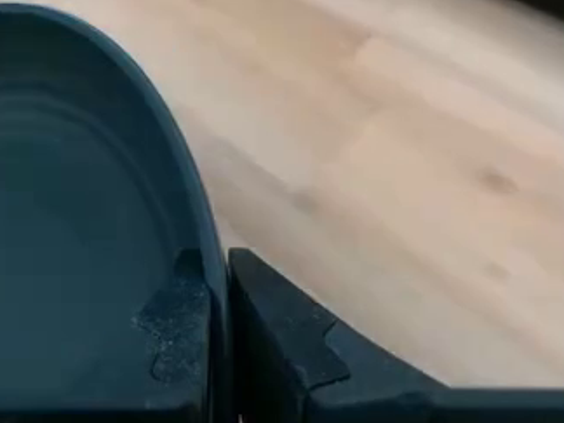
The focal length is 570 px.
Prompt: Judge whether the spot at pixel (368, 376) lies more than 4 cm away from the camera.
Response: Yes

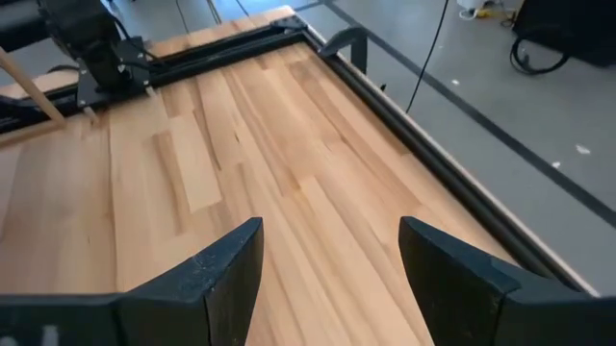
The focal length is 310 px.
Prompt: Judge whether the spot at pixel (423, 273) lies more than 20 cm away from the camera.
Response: No

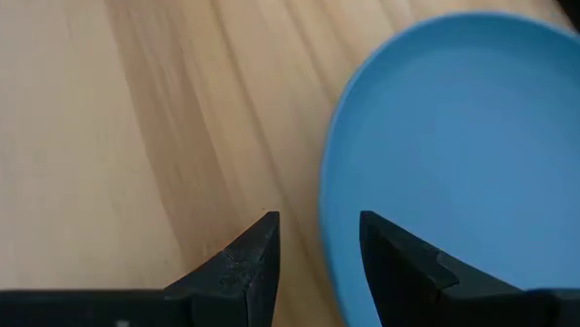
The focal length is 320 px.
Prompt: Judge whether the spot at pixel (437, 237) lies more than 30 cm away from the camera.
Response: No

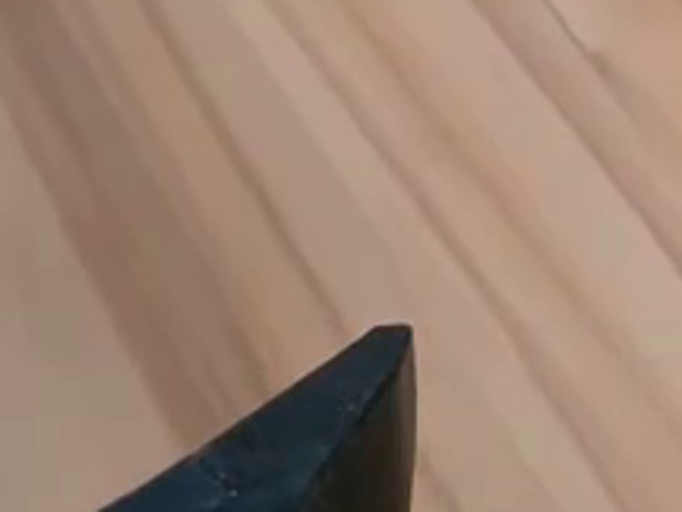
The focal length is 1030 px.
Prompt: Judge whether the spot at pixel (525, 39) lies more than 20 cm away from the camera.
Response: Yes

